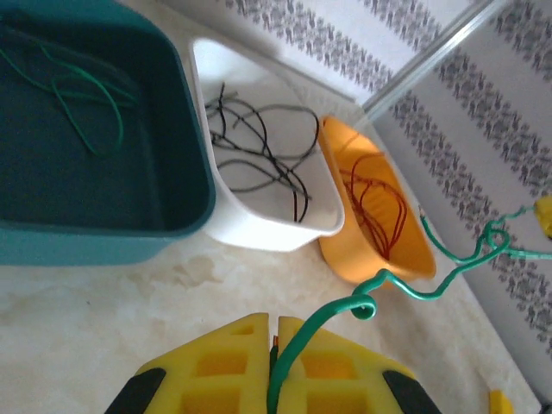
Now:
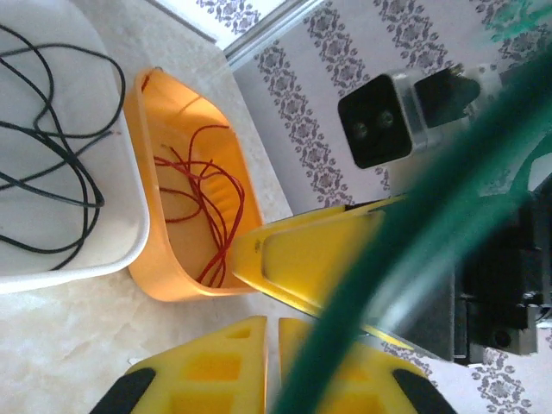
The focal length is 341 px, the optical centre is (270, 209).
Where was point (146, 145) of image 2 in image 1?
[333, 162]
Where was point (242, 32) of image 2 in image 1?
[377, 90]
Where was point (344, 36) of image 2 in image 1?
[477, 74]
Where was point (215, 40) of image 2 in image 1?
[354, 100]
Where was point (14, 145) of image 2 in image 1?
[253, 168]
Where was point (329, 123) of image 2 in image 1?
[470, 154]
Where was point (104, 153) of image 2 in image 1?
[307, 168]
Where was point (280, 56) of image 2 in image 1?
[414, 103]
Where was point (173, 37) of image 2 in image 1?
[326, 100]
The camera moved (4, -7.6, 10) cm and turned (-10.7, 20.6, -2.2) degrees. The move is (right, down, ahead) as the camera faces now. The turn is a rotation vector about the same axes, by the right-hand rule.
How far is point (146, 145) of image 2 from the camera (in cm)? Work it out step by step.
Same point in image 1: (333, 162)
Lens distortion: small
Corrected for the turn = (333, 162) rotated by (10.7, -20.6, 2.2) degrees = (212, 94)
Disparity in x = 212 - 146 = 66 px
Pixels from centre = 212 - 270 = -58 px
Depth = (focal length × move right - pixels from centre × move ahead) / disparity = (341 × 4 - (-58) × 10) / 66 = (1364 - (-580)) / 66 = 1944 / 66 = 29.5 cm
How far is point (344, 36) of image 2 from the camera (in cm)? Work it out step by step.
Same point in image 1: (477, 74)
Lens distortion: small
Corrected for the turn = (477, 74) rotated by (10.7, -20.6, 2.2) degrees = (350, 25)
Disparity in y = 25 - 36 = -11 px
Pixels from centre = 25 - 209 = -184 px
Depth = (focal length × move down - pixels from centre × move ahead) / disparity = (341 × (-7.6) - (-184) × 10) / (-11) = (-2591.6 - (-1840)) / (-11) = -751.6 / (-11) = 68.3 cm
